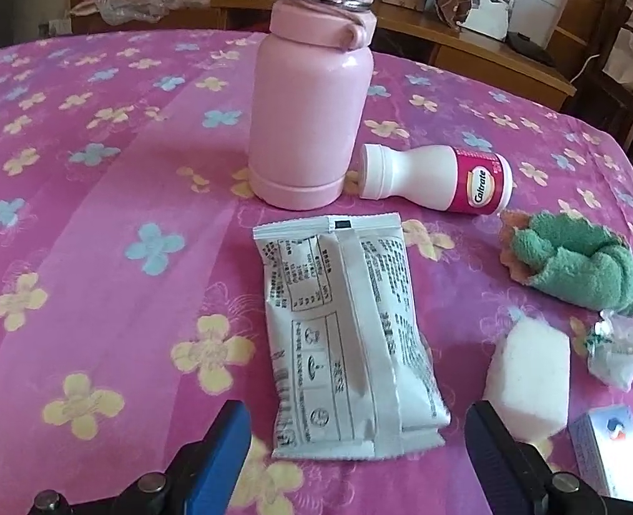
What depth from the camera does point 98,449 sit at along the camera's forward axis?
0.134 meters

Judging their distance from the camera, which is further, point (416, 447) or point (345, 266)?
point (345, 266)

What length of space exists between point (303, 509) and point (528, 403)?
0.110 meters

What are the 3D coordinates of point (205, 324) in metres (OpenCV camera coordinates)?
(-0.056, 0.032, 0.185)

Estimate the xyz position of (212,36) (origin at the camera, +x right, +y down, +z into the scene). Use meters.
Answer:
(-0.170, -0.352, 0.520)

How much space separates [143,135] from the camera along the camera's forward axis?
0.298m

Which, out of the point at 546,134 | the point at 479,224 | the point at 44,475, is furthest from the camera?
the point at 546,134

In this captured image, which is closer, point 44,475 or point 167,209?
point 44,475

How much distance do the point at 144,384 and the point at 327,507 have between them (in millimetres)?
99

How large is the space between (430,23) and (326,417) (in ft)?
4.588

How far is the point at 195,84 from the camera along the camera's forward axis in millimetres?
381

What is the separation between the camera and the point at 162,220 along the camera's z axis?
0.231 m

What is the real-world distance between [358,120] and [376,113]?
0.172 m

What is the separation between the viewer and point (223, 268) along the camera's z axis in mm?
211

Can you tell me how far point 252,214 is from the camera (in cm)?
24.4

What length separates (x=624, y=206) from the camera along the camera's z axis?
0.378 m

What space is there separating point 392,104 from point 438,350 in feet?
1.010

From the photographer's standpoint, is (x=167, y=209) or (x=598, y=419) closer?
(x=598, y=419)

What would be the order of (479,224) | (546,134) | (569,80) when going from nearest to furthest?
(479,224)
(546,134)
(569,80)

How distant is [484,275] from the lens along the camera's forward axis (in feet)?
0.776

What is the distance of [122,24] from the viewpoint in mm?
972

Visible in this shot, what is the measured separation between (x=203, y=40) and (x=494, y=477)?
24.28 inches

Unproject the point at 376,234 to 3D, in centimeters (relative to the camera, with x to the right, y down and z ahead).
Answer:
(3.3, -1.3, 21.3)
